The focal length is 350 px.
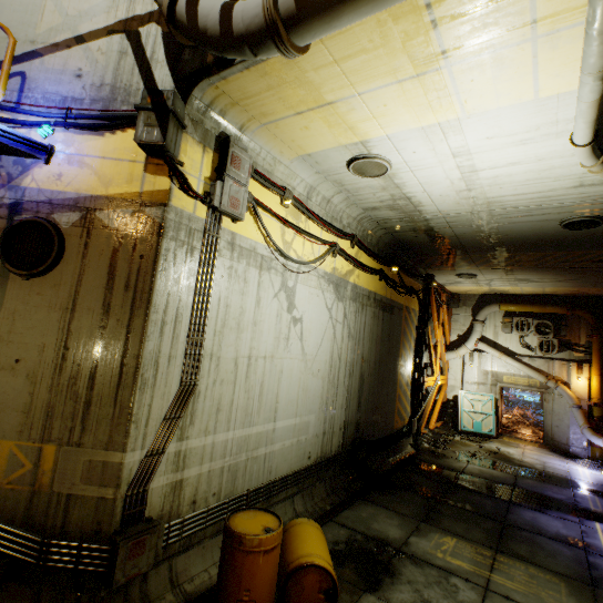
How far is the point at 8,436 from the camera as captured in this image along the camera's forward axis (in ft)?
15.1

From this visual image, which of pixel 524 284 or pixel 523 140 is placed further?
pixel 524 284

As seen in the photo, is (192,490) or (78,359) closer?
(78,359)

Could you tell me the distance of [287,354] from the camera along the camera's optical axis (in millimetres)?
7300

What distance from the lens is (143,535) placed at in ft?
15.2

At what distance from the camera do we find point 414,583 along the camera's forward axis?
587 centimetres

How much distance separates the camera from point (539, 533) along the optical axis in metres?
8.01

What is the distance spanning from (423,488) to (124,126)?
1086 centimetres

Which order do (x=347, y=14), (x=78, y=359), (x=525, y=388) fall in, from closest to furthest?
(x=347, y=14) → (x=78, y=359) → (x=525, y=388)

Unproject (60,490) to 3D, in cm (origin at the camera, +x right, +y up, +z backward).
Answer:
(-300, -235, -456)

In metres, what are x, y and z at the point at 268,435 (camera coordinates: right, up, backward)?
(-0.62, -2.56, -6.91)

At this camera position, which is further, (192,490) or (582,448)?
(582,448)

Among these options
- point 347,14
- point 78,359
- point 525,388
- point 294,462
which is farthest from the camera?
point 525,388

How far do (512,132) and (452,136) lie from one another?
2.76 feet

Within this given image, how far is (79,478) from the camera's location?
457 cm

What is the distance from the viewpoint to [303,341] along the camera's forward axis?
305 inches

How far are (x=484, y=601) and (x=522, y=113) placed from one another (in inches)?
290

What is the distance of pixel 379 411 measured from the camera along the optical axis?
11.4 meters

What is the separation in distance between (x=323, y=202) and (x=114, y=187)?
14.7 feet

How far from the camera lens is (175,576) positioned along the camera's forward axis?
5.21 meters

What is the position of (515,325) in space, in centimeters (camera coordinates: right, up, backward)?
(1064, -116, -1736)

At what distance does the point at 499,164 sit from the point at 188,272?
5598 millimetres

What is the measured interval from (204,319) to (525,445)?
17.4 meters
